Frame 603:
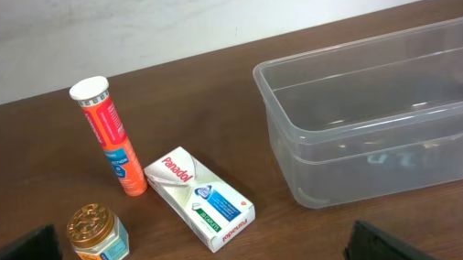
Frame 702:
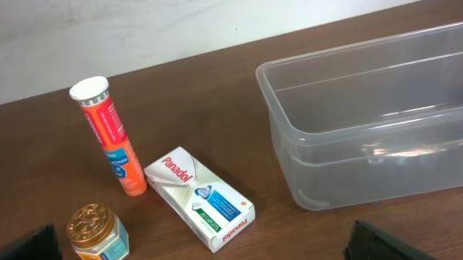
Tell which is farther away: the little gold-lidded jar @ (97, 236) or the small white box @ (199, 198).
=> small white box
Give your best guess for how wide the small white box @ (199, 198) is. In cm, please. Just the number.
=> 5.3
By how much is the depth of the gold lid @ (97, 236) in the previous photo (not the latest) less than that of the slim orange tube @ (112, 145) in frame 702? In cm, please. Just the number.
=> 4.6
